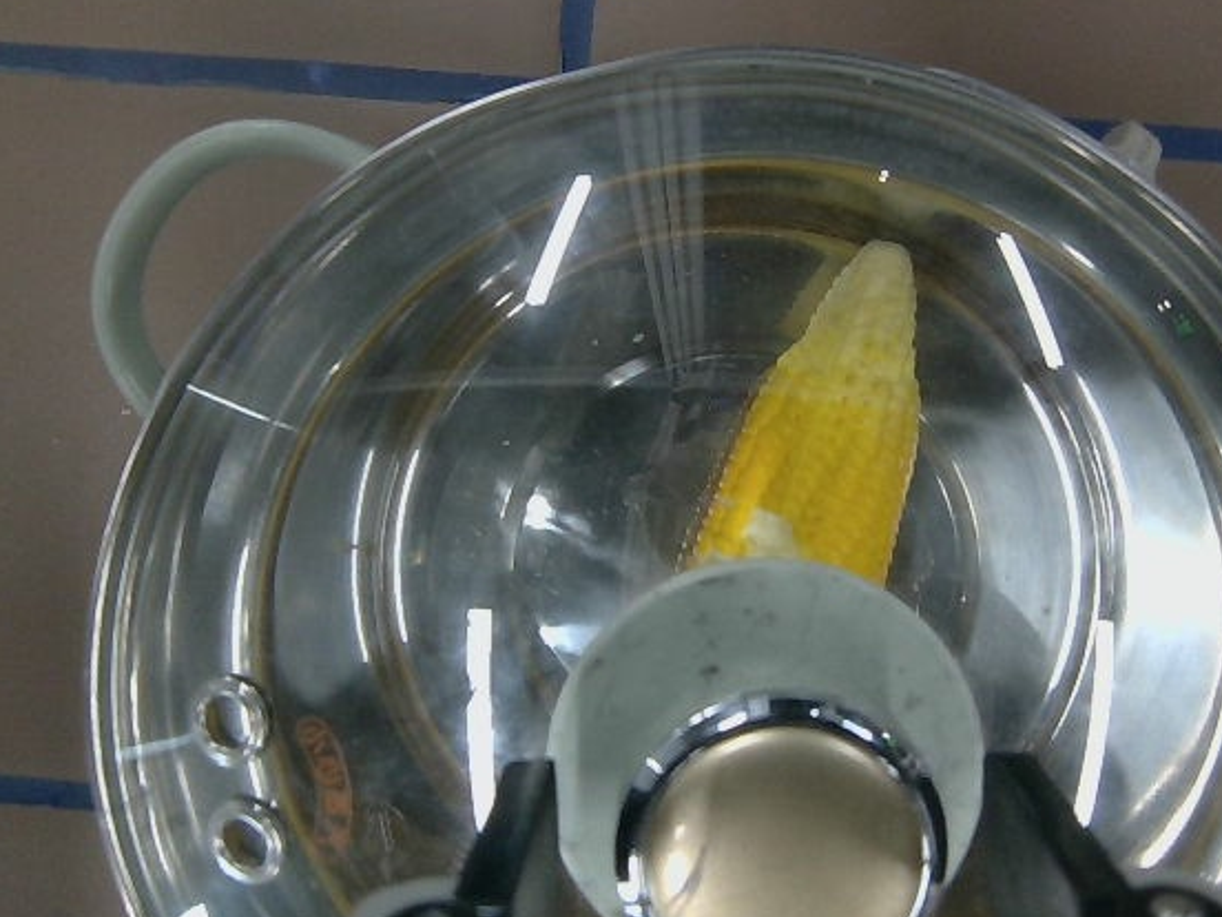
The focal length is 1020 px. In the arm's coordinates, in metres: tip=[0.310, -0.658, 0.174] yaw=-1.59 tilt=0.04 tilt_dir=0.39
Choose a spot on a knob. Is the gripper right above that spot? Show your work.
Knob: at (775, 840)
Going straight down, the gripper lands at: (769, 810)
Gap right in the picture: about 0.000 m
Gap up in the picture: about 0.005 m (as if seen from straight overhead; perspective puts the point's pixel below the landing spot)
Picture right, in the arm's axes = (cos(yaw), sin(yaw)) = (cos(-1.59), sin(-1.59)) = (-0.019, -1.000)
Picture up, in the arm's axes = (-sin(yaw), cos(yaw)) = (1.000, -0.019)
Move = gap right * picture right + gap up * picture up = 0.000 * (-0.019, -1.000) + 0.005 * (1.000, -0.019) = (0.005, 0.000) m
Goal = tip + move = (0.310, -0.658) + (0.005, 0.000) = (0.315, -0.658) m
Length of the move = sqrt(0.005^2 + 0.000^2) = 0.005 m
Lined up (within 0.02 m)? 0.005 < 0.02, so yes
